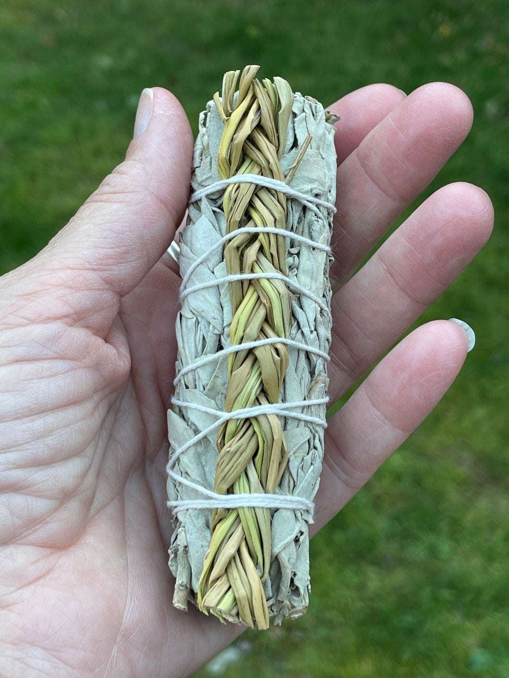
Q: Can you measure the spot at pixel <264, 235> to the white sage bundle near <253, 351>?
A: about 0.02 meters
Q: please estimate depth for the spot at pixel <295, 125>
A: about 0.19 meters
Q: Give me the range from the camera to the white sage bundle.
A: about 0.18 meters
Q: How far off is the spot at pixel <25, 483> from the spot at pixel <295, 125>?
A: about 0.09 meters
Q: Depth estimate for the spot at pixel <264, 235>, please.
A: about 0.18 meters
